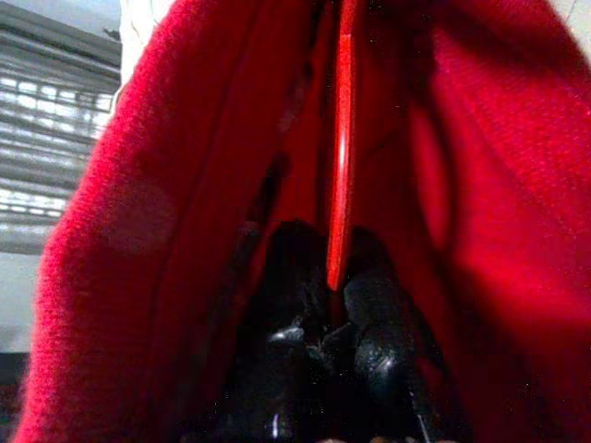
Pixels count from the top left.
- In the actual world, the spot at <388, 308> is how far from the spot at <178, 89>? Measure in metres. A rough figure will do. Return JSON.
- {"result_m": 0.05}
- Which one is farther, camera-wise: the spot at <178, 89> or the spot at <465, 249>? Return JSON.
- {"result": "spot at <465, 249>"}
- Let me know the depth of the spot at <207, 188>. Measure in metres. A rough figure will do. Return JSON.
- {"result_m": 0.07}
